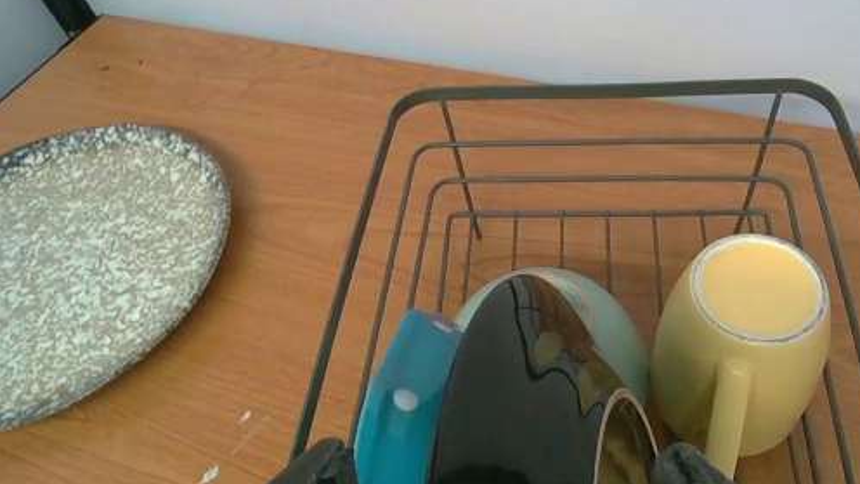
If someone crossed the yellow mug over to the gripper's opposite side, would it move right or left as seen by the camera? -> Left
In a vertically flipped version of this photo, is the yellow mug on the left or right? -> Right
